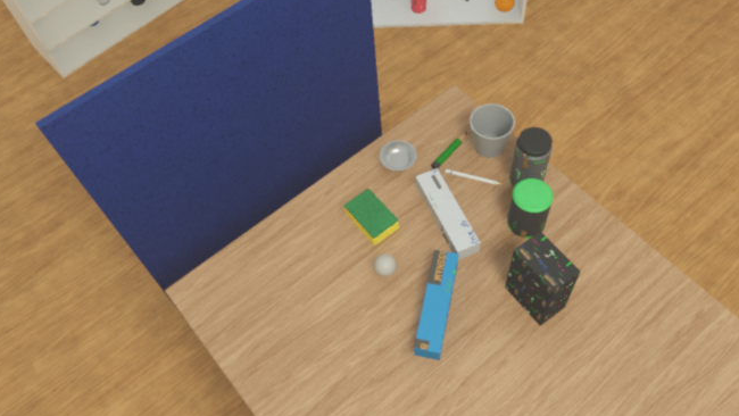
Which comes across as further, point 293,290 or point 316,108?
point 316,108

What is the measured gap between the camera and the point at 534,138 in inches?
52.37

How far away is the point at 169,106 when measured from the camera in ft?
4.88

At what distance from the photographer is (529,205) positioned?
1.30 m

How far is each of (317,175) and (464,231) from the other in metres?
0.80

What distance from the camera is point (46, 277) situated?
2.44m

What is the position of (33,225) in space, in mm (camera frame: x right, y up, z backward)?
(-1229, -65, -2557)

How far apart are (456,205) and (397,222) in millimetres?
121

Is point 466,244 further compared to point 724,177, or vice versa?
point 724,177

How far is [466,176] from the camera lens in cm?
146.0

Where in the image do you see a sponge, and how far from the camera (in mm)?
[371,216], 1393 mm

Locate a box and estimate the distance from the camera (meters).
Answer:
[447,214], 1.379 meters

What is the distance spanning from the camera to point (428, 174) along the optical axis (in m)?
1.43

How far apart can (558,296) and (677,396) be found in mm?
264

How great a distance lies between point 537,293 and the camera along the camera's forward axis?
1.22 meters

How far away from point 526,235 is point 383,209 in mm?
283

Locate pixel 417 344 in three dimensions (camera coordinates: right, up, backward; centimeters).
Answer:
(8.5, -24.1, -124.8)

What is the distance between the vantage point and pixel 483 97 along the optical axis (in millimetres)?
2724

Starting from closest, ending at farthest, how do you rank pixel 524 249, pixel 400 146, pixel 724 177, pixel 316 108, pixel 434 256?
pixel 524 249 → pixel 434 256 → pixel 400 146 → pixel 316 108 → pixel 724 177
